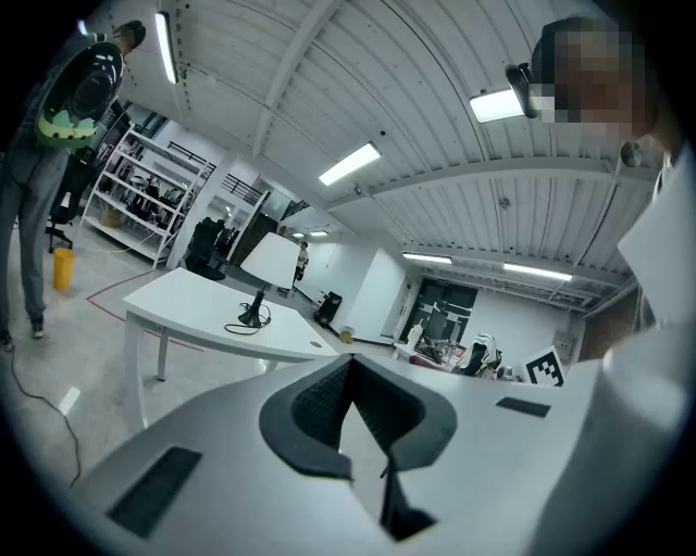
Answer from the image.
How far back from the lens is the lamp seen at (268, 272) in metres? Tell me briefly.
Close to 0.54 metres.

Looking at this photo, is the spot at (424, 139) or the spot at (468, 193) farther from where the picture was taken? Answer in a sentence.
The spot at (468, 193) is further away.

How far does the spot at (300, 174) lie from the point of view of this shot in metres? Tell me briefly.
3.16 metres.

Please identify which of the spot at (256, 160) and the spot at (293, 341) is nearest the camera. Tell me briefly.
Going with the spot at (293, 341).

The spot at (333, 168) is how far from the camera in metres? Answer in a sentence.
It's about 2.01 metres away.

